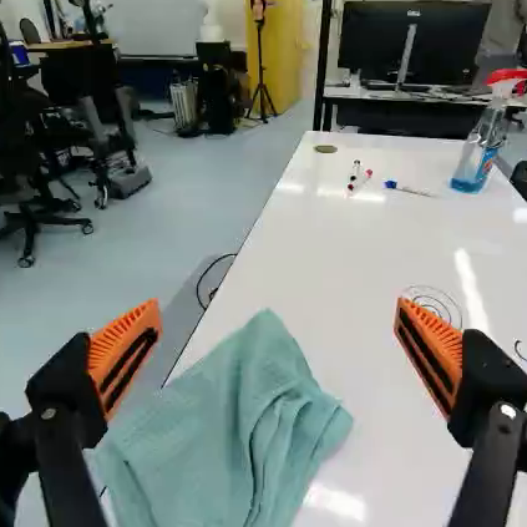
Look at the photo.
1. Should a centred tool travel towards or away from the right side of the frame to grab the blue spray bottle at pixel (485, 140)?
towards
2. Which half of a non-mirrored copy of this photo contains the monitor, right or left?
right
3. Which would a tape measure from the camera show a smaller reading for, the monitor or the blue spray bottle at pixel (485, 140)?
the blue spray bottle
4. If I poke the monitor on its right side, will it slide toward the centre of the photo?
yes
5. If you cropped rows off the top of the photo one at a time, which of the blue spray bottle at pixel (485, 140) or the monitor would disappear first?
the monitor
